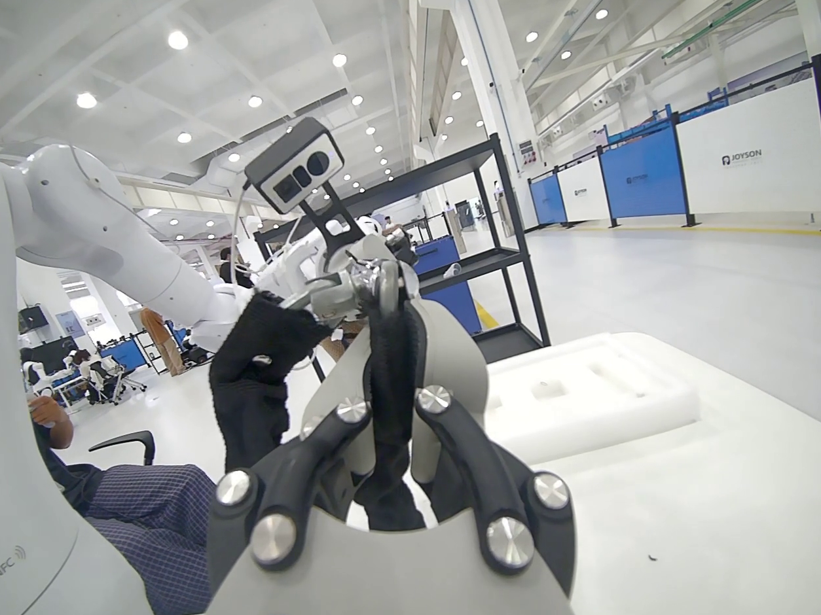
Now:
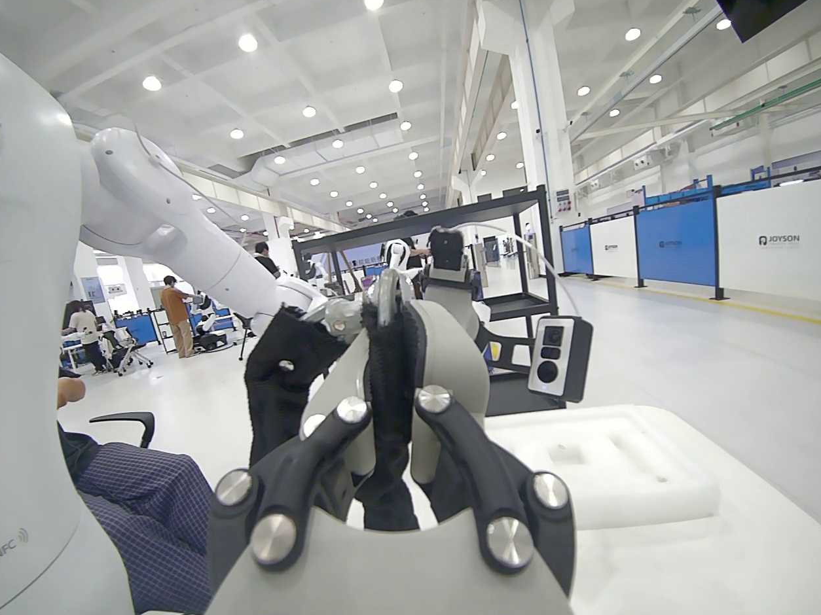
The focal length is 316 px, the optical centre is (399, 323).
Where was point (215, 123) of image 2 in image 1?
[159, 130]
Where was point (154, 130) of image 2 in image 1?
[98, 149]
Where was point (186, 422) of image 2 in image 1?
[189, 437]
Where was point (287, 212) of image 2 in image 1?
[253, 210]
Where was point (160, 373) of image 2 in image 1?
[155, 394]
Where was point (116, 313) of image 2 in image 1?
[99, 343]
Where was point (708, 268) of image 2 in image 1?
[676, 197]
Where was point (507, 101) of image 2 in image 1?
[456, 58]
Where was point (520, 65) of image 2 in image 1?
[463, 19]
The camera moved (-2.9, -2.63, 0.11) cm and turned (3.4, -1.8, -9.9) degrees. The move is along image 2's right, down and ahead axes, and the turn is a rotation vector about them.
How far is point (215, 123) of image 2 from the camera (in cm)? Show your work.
In image 1: (159, 130)
Lens distortion: too large to triangulate
Depth by eye ≈ 519.2 cm
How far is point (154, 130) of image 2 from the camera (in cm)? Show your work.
In image 1: (98, 149)
Lens distortion: too large to triangulate
Depth by eye ≈ 502.6 cm
